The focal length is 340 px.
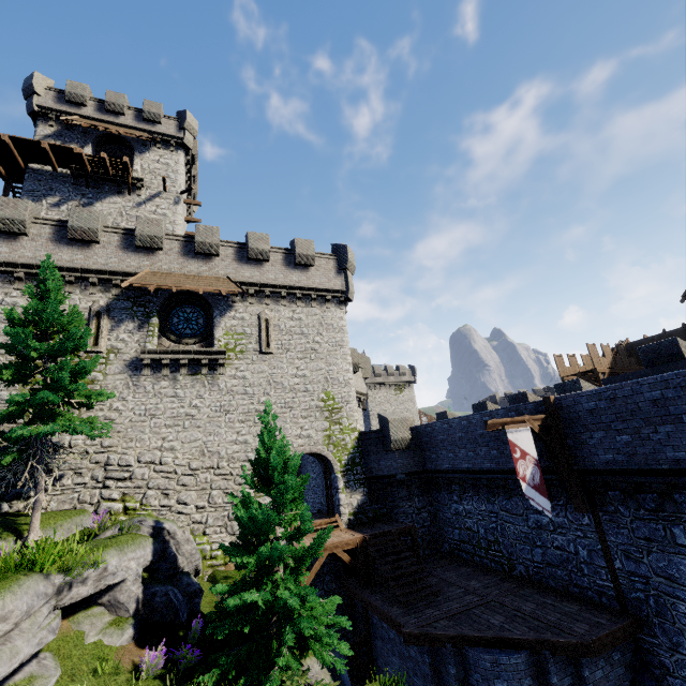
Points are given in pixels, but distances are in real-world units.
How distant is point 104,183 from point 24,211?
1018 centimetres

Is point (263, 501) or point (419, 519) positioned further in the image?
point (419, 519)

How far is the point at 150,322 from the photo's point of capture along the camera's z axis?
18250 millimetres

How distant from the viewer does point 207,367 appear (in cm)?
1862

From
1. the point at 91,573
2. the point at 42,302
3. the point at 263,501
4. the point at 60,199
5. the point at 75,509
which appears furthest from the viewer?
the point at 60,199

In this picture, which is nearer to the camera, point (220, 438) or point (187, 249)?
point (220, 438)

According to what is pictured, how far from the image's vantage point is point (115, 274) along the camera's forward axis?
18.2 m

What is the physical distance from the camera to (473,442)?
54.6 ft

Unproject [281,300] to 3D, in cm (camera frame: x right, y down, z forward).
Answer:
(-390, -268, 2169)

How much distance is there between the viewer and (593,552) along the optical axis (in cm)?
1202

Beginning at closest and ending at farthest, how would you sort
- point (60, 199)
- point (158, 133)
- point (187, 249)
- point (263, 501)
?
point (263, 501)
point (187, 249)
point (60, 199)
point (158, 133)

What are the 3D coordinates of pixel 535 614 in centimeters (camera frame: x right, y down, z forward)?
(646, 912, 1151)

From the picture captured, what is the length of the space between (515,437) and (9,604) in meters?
13.7

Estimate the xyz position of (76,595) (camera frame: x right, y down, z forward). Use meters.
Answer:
(-6.96, 6.59, 8.96)

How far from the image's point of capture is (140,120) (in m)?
27.8

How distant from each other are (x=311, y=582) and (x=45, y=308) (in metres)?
16.4

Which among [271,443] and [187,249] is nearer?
[271,443]

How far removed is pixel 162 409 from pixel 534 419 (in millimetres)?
16774

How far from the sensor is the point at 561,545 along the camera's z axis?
13.1 meters

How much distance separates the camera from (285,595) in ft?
29.5

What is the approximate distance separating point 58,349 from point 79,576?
8.14 metres

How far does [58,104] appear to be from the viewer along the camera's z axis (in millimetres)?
25641

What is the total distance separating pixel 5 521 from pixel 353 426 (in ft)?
50.2
